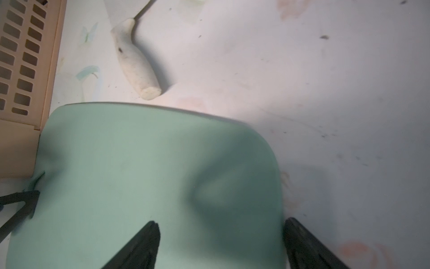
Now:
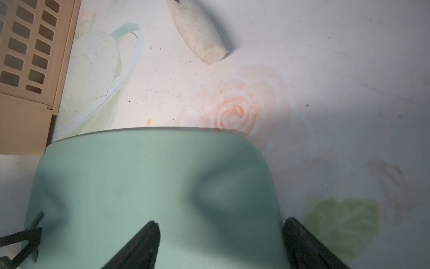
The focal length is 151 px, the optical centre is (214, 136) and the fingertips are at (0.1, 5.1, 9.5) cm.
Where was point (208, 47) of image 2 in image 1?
[144, 88]
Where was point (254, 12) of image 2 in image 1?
[184, 55]
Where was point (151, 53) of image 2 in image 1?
[109, 91]
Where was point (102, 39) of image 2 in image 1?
[68, 80]
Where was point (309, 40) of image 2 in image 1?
[223, 76]
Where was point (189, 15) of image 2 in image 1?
[129, 63]
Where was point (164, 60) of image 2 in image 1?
[118, 97]
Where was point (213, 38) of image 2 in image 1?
[148, 81]
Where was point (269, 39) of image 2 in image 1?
[195, 76]
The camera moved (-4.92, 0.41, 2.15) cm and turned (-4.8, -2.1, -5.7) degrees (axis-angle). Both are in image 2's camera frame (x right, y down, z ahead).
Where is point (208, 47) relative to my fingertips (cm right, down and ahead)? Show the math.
Match in image 1: (144, 88)
Lens distortion: small
Without the rotation = (144, 88) rotated by (4.8, 2.1, 5.7) degrees = (154, 68)
Shift in x = 154 - 208 = -54 px
Pixels from centre = 154 - 214 = -60 px
Depth = (focal length * move right - pixels from centre * move ahead) / shift = (151 * (-4.92) - (-60) * 2.15) / (-54) = (-742.92 - (-129)) / (-54) = -613.92 / (-54) = 11.4 cm
Right of the camera: about -0.4 cm
Down from the camera: about -6.3 cm
From the fingertips = (right, down, depth) - fingertips = (-0.4, -6.3, 11.4) - (0.1, 5.1, 9.5) = (-0.5, -11.4, 1.9) cm
Between the fingers? no
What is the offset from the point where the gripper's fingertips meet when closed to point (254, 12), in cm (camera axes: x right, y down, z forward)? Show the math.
Match in image 1: (184, 55)
Lens distortion: small
Without the rotation = (184, 55) rotated by (4.8, 2.1, 5.7) degrees = (198, 36)
Shift in x = 198 - 254 = -56 px
Pixels from centre = 198 - 214 = -16 px
Depth = (focal length * move right - pixels from centre * move ahead) / shift = (151 * (-4.92) - (-16) * 2.15) / (-56) = (-742.92 - (-34.4)) / (-56) = -708.52 / (-56) = 12.7 cm
Right of the camera: about 3.4 cm
Down from the camera: about -9.8 cm
From the fingertips = (right, down, depth) - fingertips = (3.4, -9.8, 12.7) - (0.1, 5.1, 9.5) = (3.3, -14.9, 3.2) cm
Between the fingers? no
